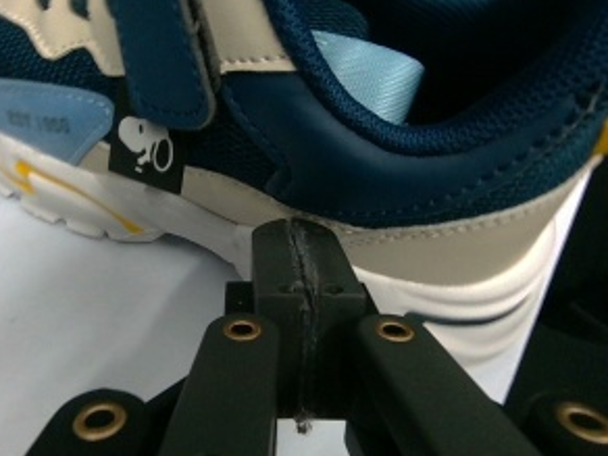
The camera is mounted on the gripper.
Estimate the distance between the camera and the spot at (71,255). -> Roughly 13.9 cm.
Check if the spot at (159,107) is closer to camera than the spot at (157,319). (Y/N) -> Y.
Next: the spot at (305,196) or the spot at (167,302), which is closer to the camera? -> The spot at (305,196).
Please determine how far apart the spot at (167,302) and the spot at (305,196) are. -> Roughly 7.0 cm.
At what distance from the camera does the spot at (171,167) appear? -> Roughly 11.9 cm.
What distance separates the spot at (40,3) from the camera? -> Roughly 11.8 cm.
